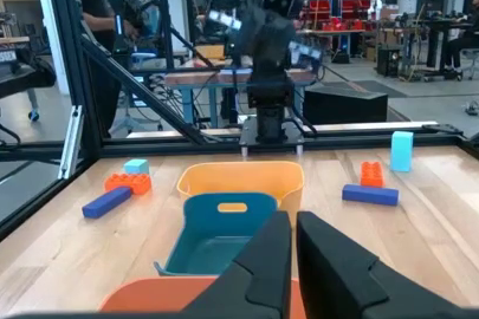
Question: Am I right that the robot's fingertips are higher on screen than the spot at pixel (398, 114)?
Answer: no

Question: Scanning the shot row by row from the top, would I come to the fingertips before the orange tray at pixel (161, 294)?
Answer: yes

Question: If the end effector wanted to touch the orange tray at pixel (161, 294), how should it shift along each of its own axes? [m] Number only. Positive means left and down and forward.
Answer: [+0.086, +0.138, +0.138]

